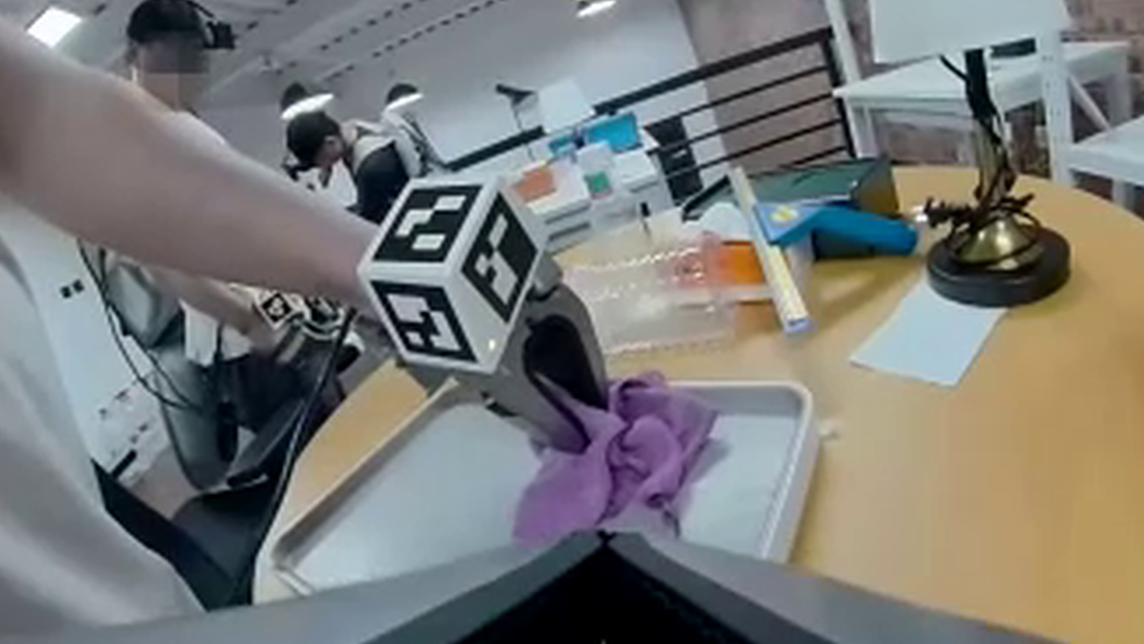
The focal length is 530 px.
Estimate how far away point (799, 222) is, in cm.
51.0
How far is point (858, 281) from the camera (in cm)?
51.2
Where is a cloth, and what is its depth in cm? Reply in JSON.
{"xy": [627, 449], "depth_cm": 34.7}
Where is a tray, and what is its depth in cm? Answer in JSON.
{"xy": [393, 502], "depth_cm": 41.8}
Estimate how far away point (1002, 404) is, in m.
0.30
